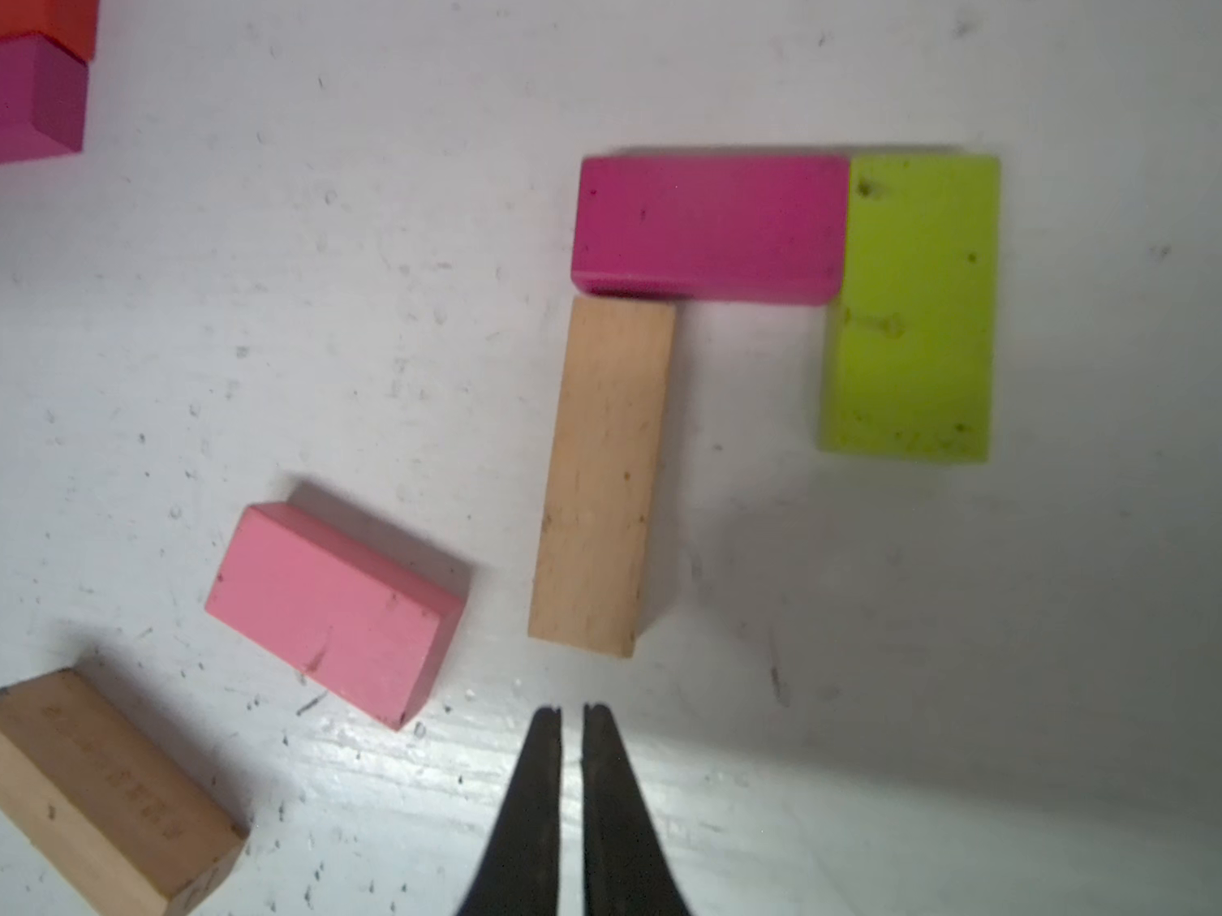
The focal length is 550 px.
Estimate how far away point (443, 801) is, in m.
0.140
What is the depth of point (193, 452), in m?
0.162
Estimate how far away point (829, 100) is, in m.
0.136
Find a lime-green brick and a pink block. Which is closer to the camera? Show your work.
Lime-green brick: pixel (912, 316), depth: about 11.5 cm
Pink block: pixel (311, 593), depth: about 13.6 cm
Depths: 11.5 < 13.6
Closer: lime-green brick
